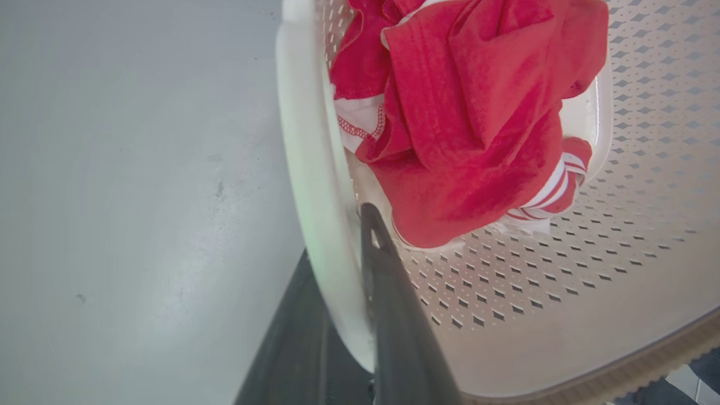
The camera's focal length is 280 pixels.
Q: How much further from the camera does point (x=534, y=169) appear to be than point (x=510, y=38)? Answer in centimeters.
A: approximately 2.6 centimetres
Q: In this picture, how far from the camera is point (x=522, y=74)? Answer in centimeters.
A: approximately 17.6 centimetres
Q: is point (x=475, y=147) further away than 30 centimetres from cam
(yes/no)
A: no
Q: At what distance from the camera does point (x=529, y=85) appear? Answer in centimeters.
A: approximately 17.9 centimetres
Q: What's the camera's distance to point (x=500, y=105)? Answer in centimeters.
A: approximately 17.9 centimetres
